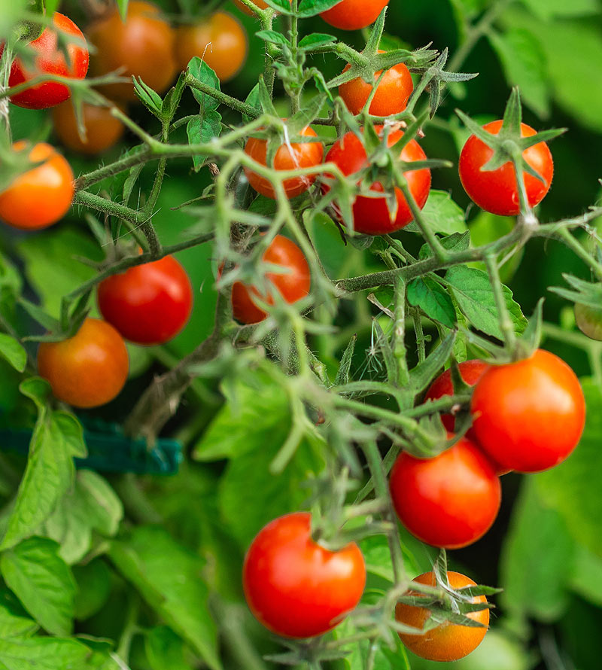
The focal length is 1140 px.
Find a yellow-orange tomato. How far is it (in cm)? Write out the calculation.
Pixel: (444, 632)
Opposite edges: (395, 618), (486, 627)
Size in pixels = sqrt((486 - 395)^2 + (627 - 618)^2) = 91 px
True size: about 2.4 cm
Depth = focal length * true size / size in pixels = 1140 * 2.4 / 91 = 30.1 cm
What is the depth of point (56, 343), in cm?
37.4
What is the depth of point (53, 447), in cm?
36.5
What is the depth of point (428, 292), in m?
0.311
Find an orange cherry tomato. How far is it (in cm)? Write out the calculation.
Pixel: (529, 412)
Opposite edges: (502, 465), (557, 357)
Size in pixels = sqrt((557 - 502)^2 + (465 - 357)^2) = 121 px
True size: about 2.9 cm
Depth = focal length * true size / size in pixels = 1140 * 2.9 / 121 = 27.3 cm
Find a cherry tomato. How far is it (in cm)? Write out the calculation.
Pixel: (299, 580)
Opposite edges: (251, 545), (348, 611)
Size in pixels = sqrt((348 - 251)^2 + (611 - 545)^2) = 117 px
True size: about 2.8 cm
Depth = focal length * true size / size in pixels = 1140 * 2.8 / 117 = 27.3 cm
